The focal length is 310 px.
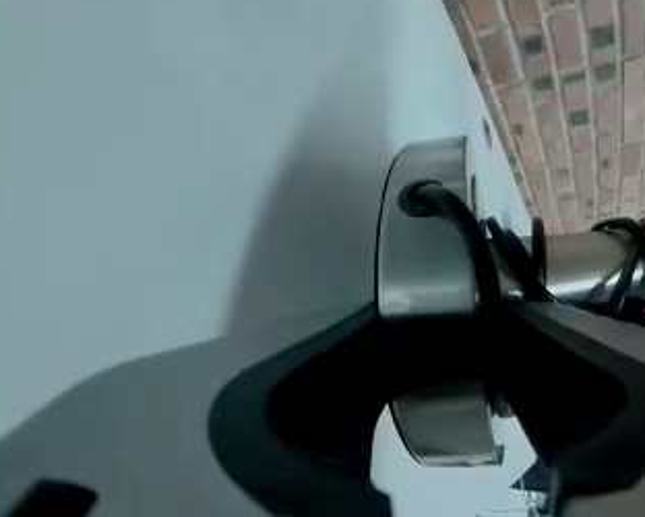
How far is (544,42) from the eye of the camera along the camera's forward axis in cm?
31.2

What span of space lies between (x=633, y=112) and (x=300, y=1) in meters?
0.63

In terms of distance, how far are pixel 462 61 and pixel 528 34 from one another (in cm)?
12.0

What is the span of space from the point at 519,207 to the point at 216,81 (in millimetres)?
733

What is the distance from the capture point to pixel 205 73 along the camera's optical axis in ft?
0.40

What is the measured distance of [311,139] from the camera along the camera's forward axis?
0.550 feet

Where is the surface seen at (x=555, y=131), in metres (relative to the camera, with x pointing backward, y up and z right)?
(-0.467, 0.233, 0.454)

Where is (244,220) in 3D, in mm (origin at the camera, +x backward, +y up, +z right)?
(-143, 15, -34)

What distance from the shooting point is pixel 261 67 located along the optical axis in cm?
13.9

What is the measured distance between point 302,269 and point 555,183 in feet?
2.44

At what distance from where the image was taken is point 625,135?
399 millimetres

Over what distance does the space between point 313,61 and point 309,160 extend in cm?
6.0

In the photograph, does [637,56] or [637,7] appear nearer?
[637,7]

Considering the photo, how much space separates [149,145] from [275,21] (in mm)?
94

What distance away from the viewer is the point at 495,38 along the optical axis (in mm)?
345

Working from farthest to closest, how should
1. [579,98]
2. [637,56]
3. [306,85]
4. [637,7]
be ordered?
[579,98] > [637,56] > [637,7] > [306,85]

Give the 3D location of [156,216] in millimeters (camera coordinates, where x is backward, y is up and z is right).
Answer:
(-116, 12, -60)

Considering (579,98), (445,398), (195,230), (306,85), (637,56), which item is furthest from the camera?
(579,98)

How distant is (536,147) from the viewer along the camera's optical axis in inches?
20.77

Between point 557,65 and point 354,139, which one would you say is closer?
point 354,139

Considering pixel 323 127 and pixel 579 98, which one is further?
pixel 579 98

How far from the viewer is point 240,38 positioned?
0.423ft

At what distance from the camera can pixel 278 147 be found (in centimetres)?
15.2
